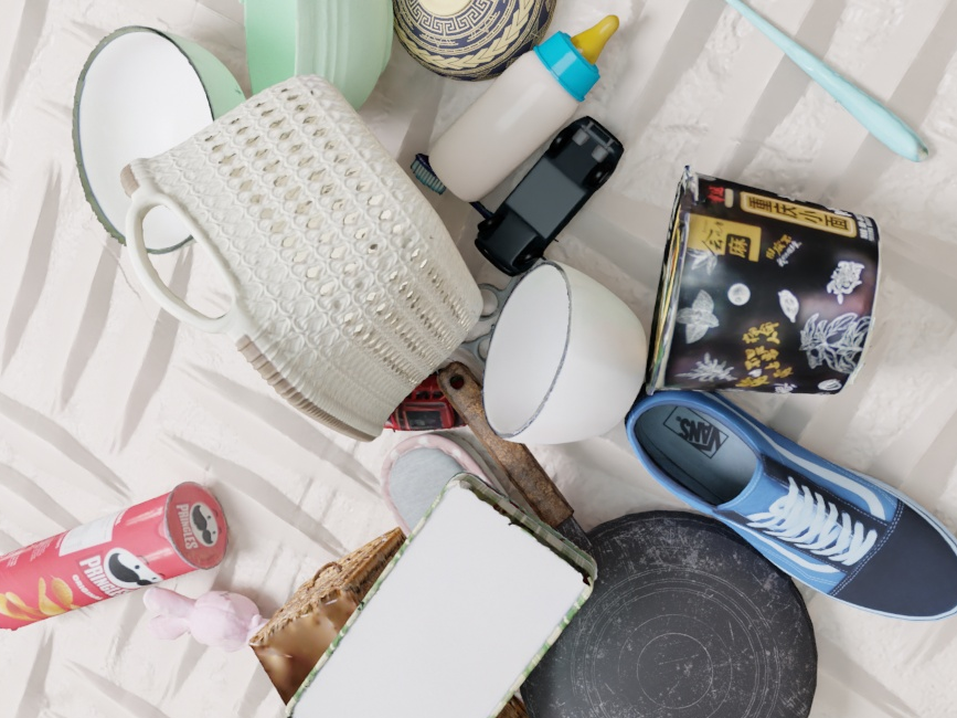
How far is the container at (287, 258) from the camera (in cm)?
62.5
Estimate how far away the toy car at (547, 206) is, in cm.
66.6
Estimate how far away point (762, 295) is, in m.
0.538
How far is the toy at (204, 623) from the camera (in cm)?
83.5
